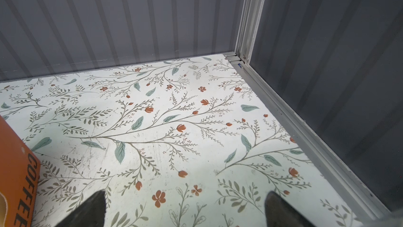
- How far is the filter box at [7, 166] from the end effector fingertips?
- 18.3 centimetres.
